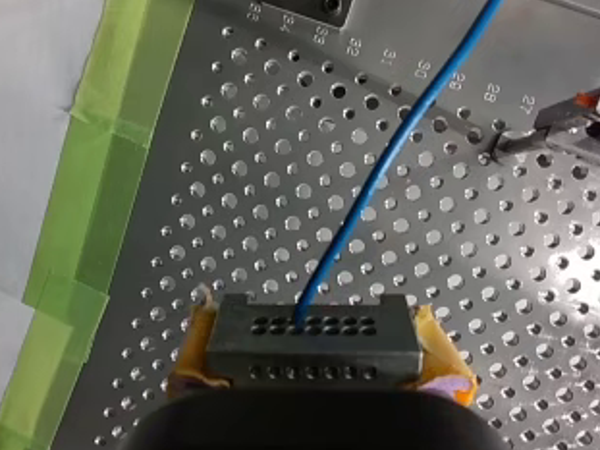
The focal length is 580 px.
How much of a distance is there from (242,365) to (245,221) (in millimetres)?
231

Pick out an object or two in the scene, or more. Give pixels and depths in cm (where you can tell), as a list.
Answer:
- table [512, 315]: 33.1 cm
- green tape [101, 190]: 35.0 cm
- cable [377, 180]
- connector [313, 329]: 11.9 cm

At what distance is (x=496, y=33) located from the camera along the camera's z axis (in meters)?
0.319

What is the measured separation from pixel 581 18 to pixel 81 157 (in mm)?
291

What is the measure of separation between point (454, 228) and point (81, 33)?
24.4 centimetres

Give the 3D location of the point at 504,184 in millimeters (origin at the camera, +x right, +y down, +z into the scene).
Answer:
(114, -23, 325)

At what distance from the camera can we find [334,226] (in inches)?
13.30

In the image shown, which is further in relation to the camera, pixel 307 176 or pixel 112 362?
pixel 112 362

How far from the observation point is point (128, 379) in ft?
1.178

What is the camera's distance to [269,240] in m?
0.342

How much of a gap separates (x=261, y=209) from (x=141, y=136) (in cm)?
8.2

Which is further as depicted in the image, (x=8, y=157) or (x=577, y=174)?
(x=8, y=157)

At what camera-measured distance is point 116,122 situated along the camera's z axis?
346mm

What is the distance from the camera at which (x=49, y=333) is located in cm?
36.2

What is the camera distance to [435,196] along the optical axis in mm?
330

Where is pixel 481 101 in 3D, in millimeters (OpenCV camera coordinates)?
(100, -68, 323)

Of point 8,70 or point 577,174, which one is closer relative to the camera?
point 577,174

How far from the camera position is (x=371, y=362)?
11.3 cm
